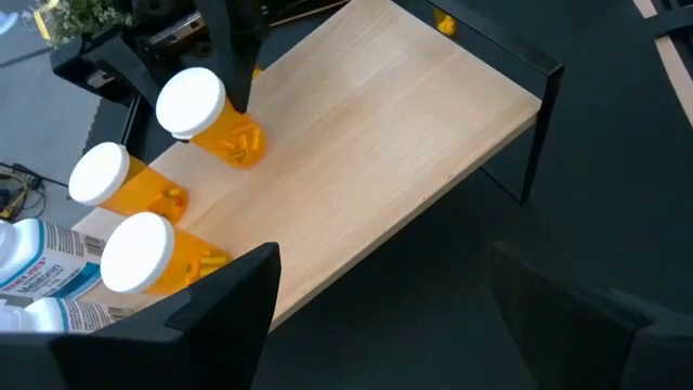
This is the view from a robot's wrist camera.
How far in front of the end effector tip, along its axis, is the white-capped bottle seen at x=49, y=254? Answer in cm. 11.4 centimetres
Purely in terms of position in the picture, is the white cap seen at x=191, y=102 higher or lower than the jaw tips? higher
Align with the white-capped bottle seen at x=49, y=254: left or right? left
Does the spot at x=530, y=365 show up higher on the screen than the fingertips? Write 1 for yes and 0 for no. 0
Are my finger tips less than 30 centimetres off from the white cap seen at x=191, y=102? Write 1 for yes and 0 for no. 1
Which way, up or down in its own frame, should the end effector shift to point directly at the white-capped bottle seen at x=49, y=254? down
